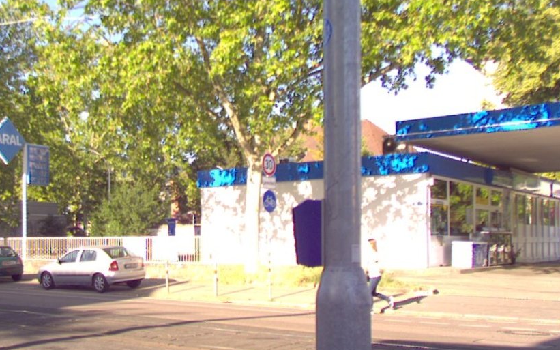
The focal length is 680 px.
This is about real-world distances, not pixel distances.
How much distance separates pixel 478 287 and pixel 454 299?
2.79m

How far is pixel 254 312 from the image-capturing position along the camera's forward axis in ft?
47.6

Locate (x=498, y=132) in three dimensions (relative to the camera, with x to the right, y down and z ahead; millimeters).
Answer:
(6656, -1222, 22980)

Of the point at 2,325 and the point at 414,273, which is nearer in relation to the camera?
the point at 2,325

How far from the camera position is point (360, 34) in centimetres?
199

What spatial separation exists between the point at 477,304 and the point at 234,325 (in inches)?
296

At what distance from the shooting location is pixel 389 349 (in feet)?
28.4

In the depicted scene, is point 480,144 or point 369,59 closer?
point 369,59

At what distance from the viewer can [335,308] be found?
16.4 meters

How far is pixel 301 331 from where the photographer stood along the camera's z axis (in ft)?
34.1

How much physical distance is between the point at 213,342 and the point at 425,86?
14679 millimetres

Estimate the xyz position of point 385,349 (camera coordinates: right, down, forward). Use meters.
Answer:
(1.28, 2.12, 8.68)

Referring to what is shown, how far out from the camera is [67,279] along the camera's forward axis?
69.9ft

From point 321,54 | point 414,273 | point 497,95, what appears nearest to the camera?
point 321,54

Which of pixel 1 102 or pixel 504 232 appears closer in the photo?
pixel 504 232

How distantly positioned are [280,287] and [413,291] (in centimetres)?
388

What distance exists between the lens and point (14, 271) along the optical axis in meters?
24.4

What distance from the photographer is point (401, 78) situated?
21.9 metres

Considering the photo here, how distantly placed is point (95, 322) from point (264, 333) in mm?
3151

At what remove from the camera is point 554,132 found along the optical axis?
23704mm

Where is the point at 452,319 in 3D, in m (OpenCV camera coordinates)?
(3.34, 2.81, 14.11)

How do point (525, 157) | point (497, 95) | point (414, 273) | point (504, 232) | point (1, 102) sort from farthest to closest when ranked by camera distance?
point (497, 95)
point (1, 102)
point (525, 157)
point (504, 232)
point (414, 273)

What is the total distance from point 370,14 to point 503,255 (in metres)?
27.1
